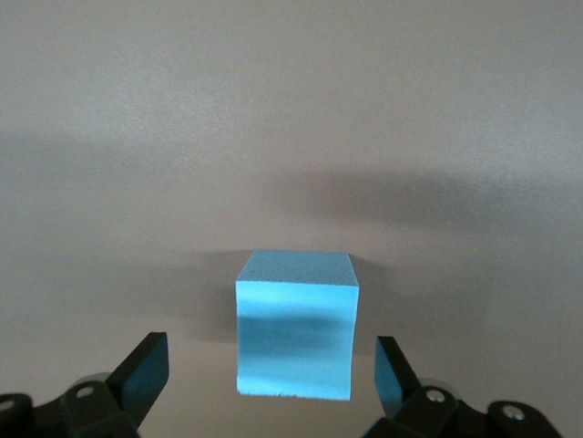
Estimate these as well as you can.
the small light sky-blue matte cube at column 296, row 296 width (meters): 0.055
